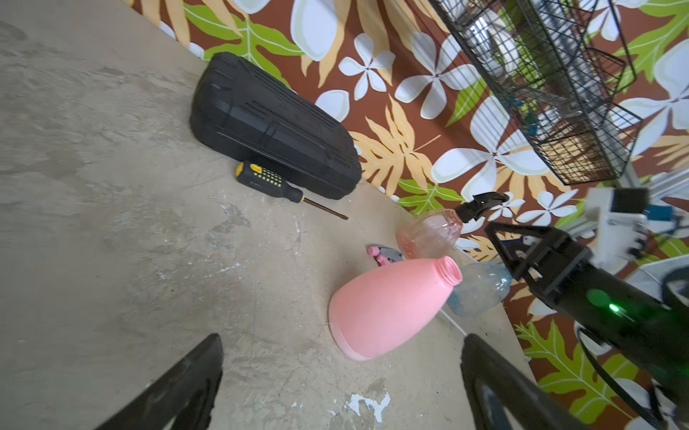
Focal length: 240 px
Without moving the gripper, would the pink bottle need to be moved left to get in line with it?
yes
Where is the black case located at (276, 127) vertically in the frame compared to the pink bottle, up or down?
up
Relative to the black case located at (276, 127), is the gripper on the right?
yes
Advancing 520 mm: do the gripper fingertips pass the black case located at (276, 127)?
yes
